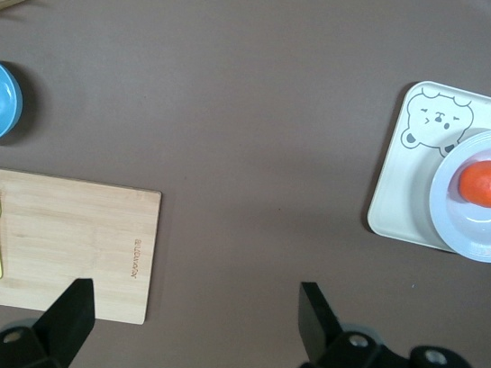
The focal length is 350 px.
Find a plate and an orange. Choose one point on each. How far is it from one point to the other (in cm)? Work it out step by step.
Plate: at (471, 228), depth ≈ 60.8 cm
Orange: at (481, 183), depth ≈ 54.5 cm
Offset across the image ≈ 8.9 cm
Depth offset = 60.8 − 54.5 = 6.3 cm
Straight-line distance = √(offset across the image² + depth offset²) = √(8.9² + 6.3²) = 10.9 cm
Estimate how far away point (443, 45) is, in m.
0.56
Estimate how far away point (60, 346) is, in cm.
12.2
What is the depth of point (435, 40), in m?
0.56
